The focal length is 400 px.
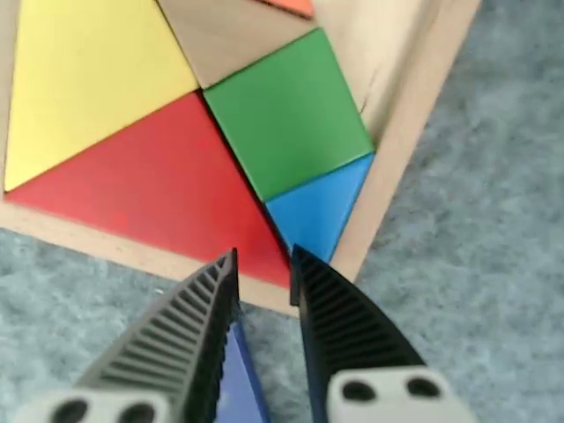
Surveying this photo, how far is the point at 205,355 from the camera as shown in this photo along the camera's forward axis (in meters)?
0.086

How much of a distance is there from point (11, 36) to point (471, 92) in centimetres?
12.7

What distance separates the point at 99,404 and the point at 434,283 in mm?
105

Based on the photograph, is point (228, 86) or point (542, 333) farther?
point (542, 333)

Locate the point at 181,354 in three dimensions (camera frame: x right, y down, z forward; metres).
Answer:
(-0.021, 0.030, 0.083)

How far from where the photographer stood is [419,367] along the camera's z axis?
0.079m

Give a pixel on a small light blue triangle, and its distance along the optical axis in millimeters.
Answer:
[322, 207], 116 millimeters

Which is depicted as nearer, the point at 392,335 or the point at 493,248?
the point at 392,335

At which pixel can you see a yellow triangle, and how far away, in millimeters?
[88, 78], 107 millimeters

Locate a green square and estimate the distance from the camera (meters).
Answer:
(286, 115), 0.108 meters

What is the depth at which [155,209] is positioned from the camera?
0.119 metres

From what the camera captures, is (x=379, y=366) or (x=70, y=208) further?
(x=70, y=208)

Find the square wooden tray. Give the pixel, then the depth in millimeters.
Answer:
[408,144], 110 millimeters

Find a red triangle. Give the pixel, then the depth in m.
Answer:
(151, 189), 0.117 m

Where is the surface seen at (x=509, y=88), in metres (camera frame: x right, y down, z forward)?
(0.065, -0.035, 0.113)

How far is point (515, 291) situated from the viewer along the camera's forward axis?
0.133 metres

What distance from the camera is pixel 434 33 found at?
10.1 centimetres

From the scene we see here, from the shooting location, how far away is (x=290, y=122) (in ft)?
0.355

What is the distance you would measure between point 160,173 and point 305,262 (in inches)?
1.92

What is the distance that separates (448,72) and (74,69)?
10.2 centimetres

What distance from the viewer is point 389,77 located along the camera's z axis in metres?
0.111

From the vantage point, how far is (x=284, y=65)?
0.104m
